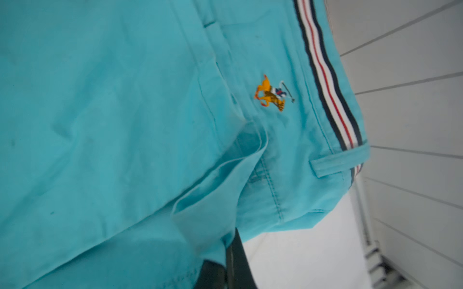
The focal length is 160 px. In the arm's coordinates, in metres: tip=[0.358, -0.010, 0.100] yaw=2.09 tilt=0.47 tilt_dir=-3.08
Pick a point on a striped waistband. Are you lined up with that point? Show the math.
Striped waistband: at (326, 82)
Going straight down, the gripper lands at: (216, 206)
Error right in the image ≈ 0.089 m
Error up in the image ≈ 0.098 m
Image right, in the arm's axes = (cos(yaw), sin(yaw)) = (cos(2.09), sin(2.09)) = (-0.496, 0.868)
Image up, in the arm's axes = (-sin(yaw), cos(yaw)) = (-0.868, -0.496)
Move = error right × image right + error up × image up = 0.089 × (-0.496, 0.868) + 0.098 × (-0.868, -0.496) = (-0.129, 0.029) m
New position = tip + move = (0.358, -0.010) + (-0.129, 0.029) = (0.229, 0.019) m
Distance to move = √((-0.129)² + 0.029²) = 0.132 m
Lined up (within 0.02 m)? 0.132 ≥ 0.02, so no
